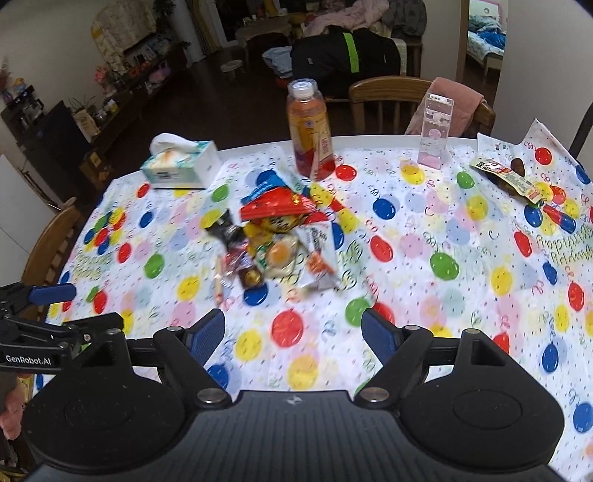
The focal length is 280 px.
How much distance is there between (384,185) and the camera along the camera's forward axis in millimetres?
462

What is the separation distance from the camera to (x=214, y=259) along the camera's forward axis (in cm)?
44.1

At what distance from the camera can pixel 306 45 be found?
142.9cm

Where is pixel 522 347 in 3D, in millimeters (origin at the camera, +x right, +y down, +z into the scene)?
(313, 137, 264)

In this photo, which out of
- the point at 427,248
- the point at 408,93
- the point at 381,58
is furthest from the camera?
the point at 381,58

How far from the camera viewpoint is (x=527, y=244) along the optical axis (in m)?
0.335

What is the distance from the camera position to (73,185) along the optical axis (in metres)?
1.788

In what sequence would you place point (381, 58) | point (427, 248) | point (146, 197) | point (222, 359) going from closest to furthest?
point (222, 359)
point (427, 248)
point (146, 197)
point (381, 58)

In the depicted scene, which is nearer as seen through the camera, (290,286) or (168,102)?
(290,286)

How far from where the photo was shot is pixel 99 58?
6.654 ft

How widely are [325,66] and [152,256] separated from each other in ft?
5.214

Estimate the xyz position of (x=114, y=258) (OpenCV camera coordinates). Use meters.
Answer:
(-0.372, 0.023, 0.490)

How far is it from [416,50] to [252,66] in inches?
81.64

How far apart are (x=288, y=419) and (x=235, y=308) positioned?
352 millimetres

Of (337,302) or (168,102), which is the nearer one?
(337,302)

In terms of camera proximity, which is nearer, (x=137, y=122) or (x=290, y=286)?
(x=290, y=286)

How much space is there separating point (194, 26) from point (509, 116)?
469.9 cm

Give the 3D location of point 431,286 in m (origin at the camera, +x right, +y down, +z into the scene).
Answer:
(0.190, 0.054, 0.347)

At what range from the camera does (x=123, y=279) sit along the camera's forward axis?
45.4 centimetres

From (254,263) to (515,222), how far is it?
17.68 inches

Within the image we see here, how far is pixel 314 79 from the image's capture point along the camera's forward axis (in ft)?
5.027

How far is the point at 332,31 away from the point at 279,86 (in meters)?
0.884

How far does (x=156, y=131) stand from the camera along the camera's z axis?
2290 mm
